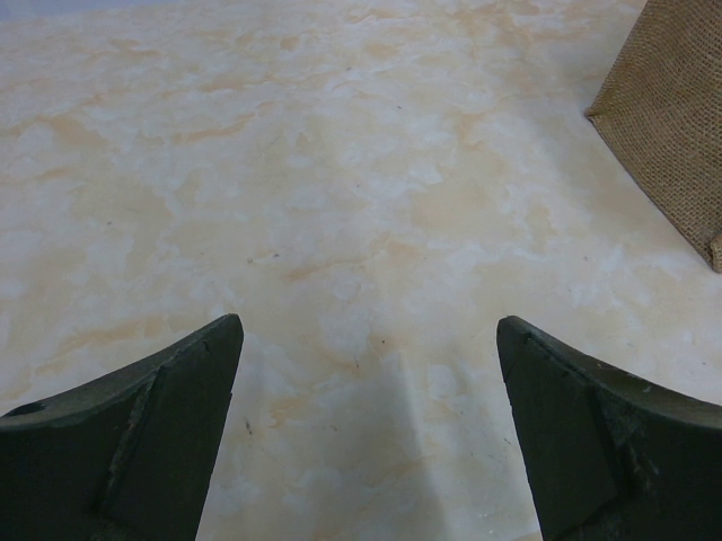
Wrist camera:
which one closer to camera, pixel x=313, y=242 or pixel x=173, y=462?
pixel x=173, y=462

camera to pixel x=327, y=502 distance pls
6.9 inches

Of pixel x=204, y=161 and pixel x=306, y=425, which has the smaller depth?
pixel x=306, y=425

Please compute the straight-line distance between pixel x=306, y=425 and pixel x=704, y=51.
10.2 inches

